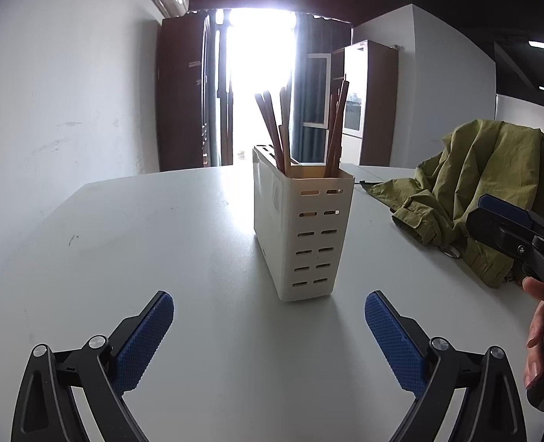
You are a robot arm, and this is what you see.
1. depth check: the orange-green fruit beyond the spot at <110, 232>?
orange-green fruit not visible
2. Is a cream utensil holder in the frame?
yes
